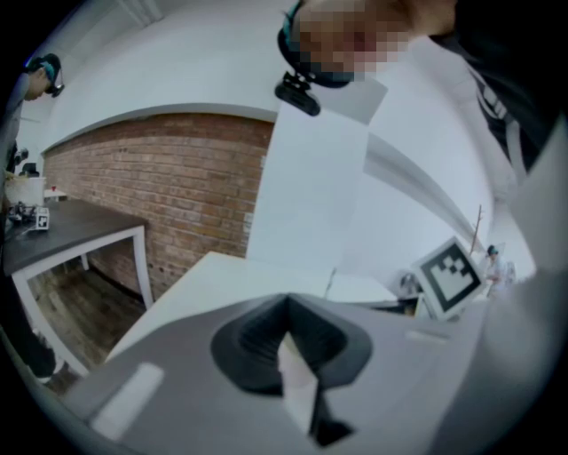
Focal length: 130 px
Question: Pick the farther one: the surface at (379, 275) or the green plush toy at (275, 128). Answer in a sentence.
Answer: I can't find the green plush toy in this picture.

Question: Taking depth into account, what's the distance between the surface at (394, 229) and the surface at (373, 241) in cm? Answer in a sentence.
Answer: Measured in 3D, the distance from the surface at (394, 229) to the surface at (373, 241) is 21.2 centimetres.

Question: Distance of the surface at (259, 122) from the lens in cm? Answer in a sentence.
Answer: The depth of the surface at (259, 122) is 59.3 centimetres.

